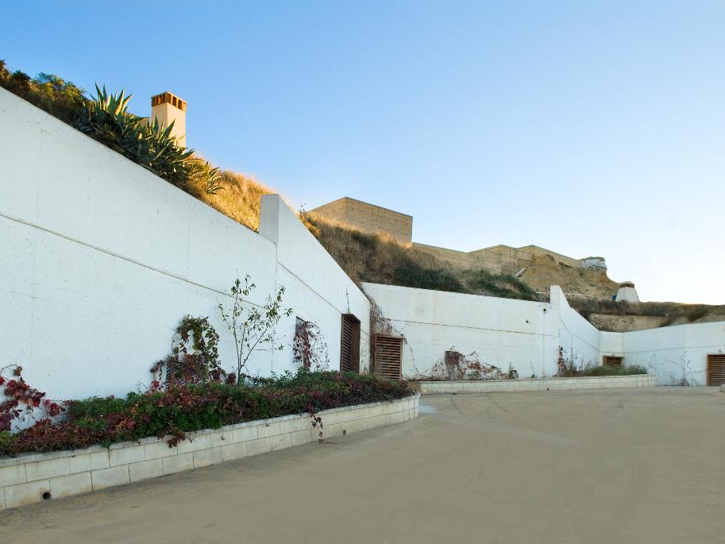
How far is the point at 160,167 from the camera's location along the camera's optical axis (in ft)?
38.0

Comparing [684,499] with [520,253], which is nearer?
[684,499]

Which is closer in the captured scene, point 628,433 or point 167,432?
point 167,432

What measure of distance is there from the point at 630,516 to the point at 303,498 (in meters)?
2.81

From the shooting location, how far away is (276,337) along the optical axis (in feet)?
34.5

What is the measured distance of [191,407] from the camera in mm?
6760

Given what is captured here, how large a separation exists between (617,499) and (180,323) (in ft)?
17.7

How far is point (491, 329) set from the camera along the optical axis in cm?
2212

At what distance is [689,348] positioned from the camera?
1085 inches

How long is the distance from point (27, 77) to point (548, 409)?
40.7 ft

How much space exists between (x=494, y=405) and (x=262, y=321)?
7060mm

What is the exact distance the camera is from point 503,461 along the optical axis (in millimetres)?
7507

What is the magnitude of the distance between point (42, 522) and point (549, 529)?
3805 millimetres

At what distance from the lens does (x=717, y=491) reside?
239 inches

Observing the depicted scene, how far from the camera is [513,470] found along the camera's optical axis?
7.02m

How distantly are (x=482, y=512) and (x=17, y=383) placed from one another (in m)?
4.19

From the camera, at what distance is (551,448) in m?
8.54

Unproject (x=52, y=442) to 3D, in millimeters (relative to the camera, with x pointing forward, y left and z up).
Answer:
(5388, 2626, -1445)

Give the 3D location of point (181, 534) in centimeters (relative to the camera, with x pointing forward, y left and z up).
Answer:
(460, 131, -190)

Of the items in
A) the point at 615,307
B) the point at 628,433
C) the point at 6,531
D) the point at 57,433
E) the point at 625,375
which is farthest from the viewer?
the point at 615,307

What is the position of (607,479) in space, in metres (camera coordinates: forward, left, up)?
(6.64, -2.59, -2.20)

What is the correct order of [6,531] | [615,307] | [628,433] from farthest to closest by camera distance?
[615,307] > [628,433] > [6,531]

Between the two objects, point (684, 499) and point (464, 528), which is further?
point (684, 499)
